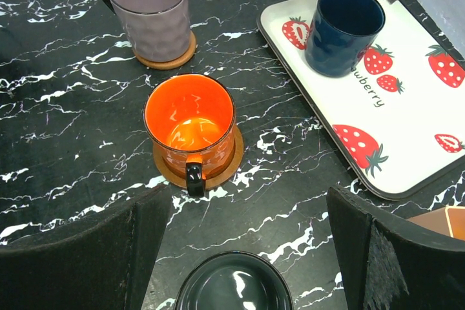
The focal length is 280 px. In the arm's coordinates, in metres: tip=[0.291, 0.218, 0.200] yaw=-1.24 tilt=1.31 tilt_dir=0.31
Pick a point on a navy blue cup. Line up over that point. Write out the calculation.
Navy blue cup: pixel (347, 22)
Going straight down, the gripper lands at: (237, 242)
Error right in the picture ≈ 0.138 m
Error up in the picture ≈ 0.274 m
Picture right, in the arm's axes = (cos(yaw), sin(yaw)) = (cos(-1.24), sin(-1.24)) = (0.325, -0.946)
Picture up, in the arm's axes = (-sin(yaw), cos(yaw)) = (0.946, 0.325)
Move = error right × picture right + error up × picture up = 0.138 × (0.325, -0.946) + 0.274 × (0.946, 0.325) = (0.304, -0.041) m
Target = tip + move = (0.291, 0.218) + (0.304, -0.041) = (0.595, 0.177) m
Distance to move = √(0.304² + (-0.041)²) = 0.307 m
Lined up already (within 0.02 m)? 0.307 ≥ 0.02, so no
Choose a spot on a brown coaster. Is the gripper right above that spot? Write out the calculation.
Brown coaster: pixel (169, 64)
Going straight down, the gripper lands at: (237, 242)
Error right in the picture ≈ -0.101 m
Error up in the picture ≈ 0.235 m
Picture right, in the arm's axes = (cos(yaw), sin(yaw)) = (cos(-1.24), sin(-1.24)) = (0.325, -0.946)
Picture up, in the arm's axes = (-sin(yaw), cos(yaw)) = (0.946, 0.325)
Move = error right × picture right + error up × picture up = -0.101 × (0.325, -0.946) + 0.235 × (0.946, 0.325) = (0.189, 0.172) m
Target = tip + move = (0.291, 0.218) + (0.189, 0.172) = (0.480, 0.390) m
Distance to move = √(0.189² + 0.172²) = 0.256 m
Lined up (within 0.02 m)? 0.256 ≥ 0.02, so no
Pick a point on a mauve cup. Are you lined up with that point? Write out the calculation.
Mauve cup: pixel (154, 19)
Going straight down, the gripper lands at: (237, 242)
Error right in the picture ≈ -0.105 m
Error up in the picture ≈ 0.231 m
Picture right, in the arm's axes = (cos(yaw), sin(yaw)) = (cos(-1.24), sin(-1.24)) = (0.325, -0.946)
Picture up, in the arm's axes = (-sin(yaw), cos(yaw)) = (0.946, 0.325)
Move = error right × picture right + error up × picture up = -0.105 × (0.325, -0.946) + 0.231 × (0.946, 0.325) = (0.184, 0.174) m
Target = tip + move = (0.291, 0.218) + (0.184, 0.174) = (0.475, 0.392) m
Distance to move = √(0.184² + 0.174²) = 0.253 m
Lined up (within 0.02 m)? 0.253 ≥ 0.02, so no
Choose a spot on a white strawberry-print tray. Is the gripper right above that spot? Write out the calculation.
White strawberry-print tray: pixel (409, 114)
Going straight down, the gripper lands at: (237, 242)
Error right in the picture ≈ 0.244 m
Error up in the picture ≈ 0.179 m
Picture right, in the arm's axes = (cos(yaw), sin(yaw)) = (cos(-1.24), sin(-1.24)) = (0.325, -0.946)
Picture up, in the arm's axes = (-sin(yaw), cos(yaw)) = (0.946, 0.325)
Move = error right × picture right + error up × picture up = 0.244 × (0.325, -0.946) + 0.179 × (0.946, 0.325) = (0.249, -0.173) m
Target = tip + move = (0.291, 0.218) + (0.249, -0.173) = (0.540, 0.045) m
Distance to move = √(0.249² + (-0.173)²) = 0.303 m
Lined up (within 0.02 m)? 0.303 ≥ 0.02, so no
